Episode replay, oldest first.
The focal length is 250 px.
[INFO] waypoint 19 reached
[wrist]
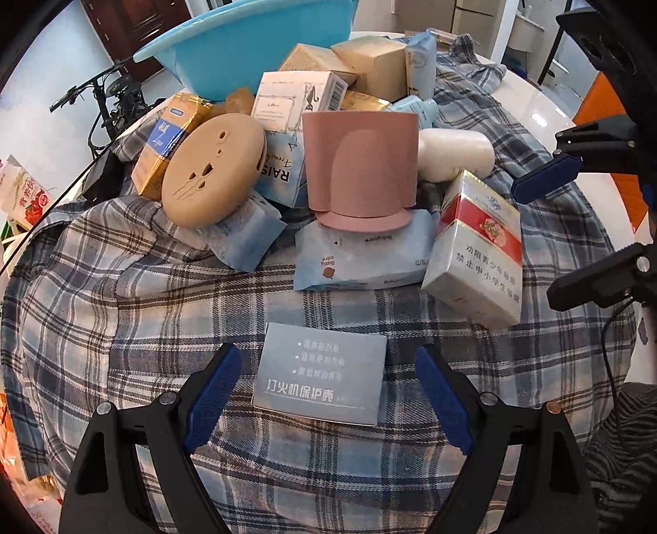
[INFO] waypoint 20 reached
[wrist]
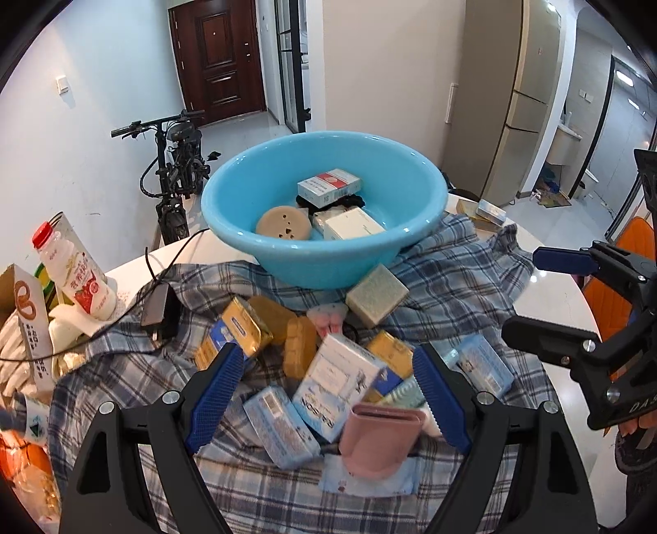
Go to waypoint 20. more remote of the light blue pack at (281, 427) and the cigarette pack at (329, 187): cigarette pack
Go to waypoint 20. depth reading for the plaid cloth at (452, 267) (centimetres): 31.6
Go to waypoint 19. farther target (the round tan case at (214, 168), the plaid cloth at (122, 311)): plaid cloth
